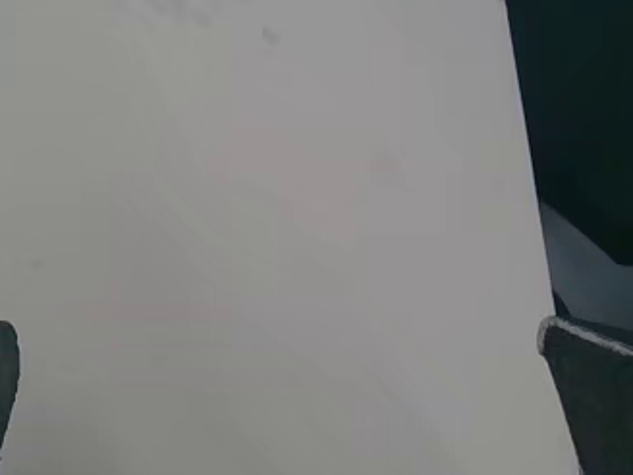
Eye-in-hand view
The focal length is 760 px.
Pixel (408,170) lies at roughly 246mm from the camera.
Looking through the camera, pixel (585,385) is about 93mm away.
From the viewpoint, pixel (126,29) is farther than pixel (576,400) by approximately 106mm.
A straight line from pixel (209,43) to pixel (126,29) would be 28mm long.
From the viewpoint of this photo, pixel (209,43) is 222mm away.
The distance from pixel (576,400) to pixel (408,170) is 156mm.
